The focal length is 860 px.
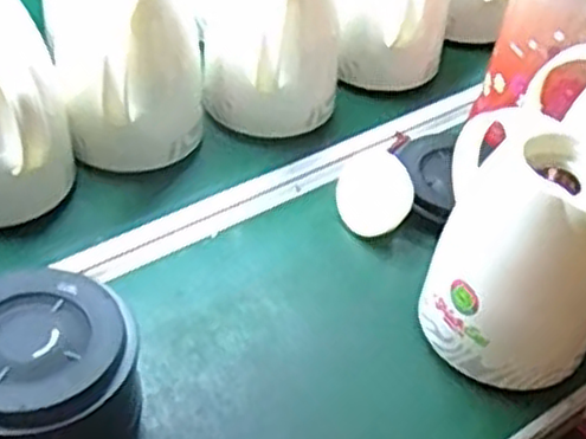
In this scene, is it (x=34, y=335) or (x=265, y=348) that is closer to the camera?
(x=34, y=335)

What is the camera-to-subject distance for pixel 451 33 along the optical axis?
3.639 ft

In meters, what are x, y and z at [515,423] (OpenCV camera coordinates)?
(0.190, 0.174, 0.731)

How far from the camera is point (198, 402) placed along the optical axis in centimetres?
71.7

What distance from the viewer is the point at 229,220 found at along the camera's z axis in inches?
34.57

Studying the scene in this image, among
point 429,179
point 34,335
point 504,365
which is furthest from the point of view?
point 429,179

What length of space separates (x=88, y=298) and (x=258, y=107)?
339 mm

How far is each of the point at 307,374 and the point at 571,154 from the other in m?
0.290

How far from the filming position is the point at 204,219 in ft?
2.863

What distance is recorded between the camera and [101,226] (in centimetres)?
84.3

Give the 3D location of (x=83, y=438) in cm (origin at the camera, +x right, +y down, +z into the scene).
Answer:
(-15.9, 16.6, 65.3)

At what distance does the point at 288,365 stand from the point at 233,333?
0.189 feet

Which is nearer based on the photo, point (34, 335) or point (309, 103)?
point (34, 335)

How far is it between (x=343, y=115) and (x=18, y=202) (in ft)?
1.274

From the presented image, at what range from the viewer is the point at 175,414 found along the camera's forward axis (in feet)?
2.312

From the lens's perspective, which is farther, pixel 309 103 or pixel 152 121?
pixel 309 103

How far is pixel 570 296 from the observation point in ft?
2.233

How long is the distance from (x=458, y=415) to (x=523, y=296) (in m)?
0.125

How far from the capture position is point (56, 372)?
1.947 feet

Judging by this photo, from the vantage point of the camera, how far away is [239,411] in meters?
0.715

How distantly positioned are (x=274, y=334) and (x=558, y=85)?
15.18 inches

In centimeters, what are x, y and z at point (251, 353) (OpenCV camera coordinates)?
(-3.7, 11.9, 76.1)

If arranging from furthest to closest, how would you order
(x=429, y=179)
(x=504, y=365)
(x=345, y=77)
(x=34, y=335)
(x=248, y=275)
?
(x=345, y=77)
(x=429, y=179)
(x=248, y=275)
(x=504, y=365)
(x=34, y=335)
